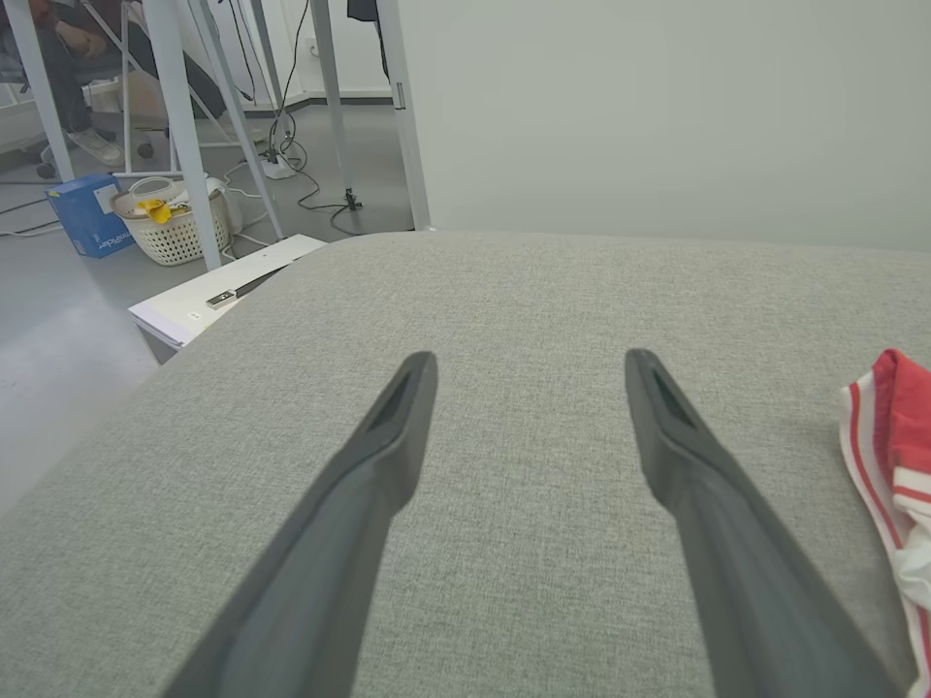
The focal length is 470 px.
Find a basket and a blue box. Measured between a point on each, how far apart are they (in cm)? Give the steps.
Basket: pixel (166, 240), depth ≈ 120.4 cm
Blue box: pixel (97, 231), depth ≈ 129.3 cm
Offset in the image plane ≈ 27.8 cm
Depth offset = 129.3 - 120.4 = 8.9 cm
Total distance = √(offset in the image plane² + depth offset²) = √(27.8² + 8.9²) = 29.2 cm
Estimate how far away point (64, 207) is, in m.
1.23
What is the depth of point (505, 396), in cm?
25.5
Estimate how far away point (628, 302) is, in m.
0.32
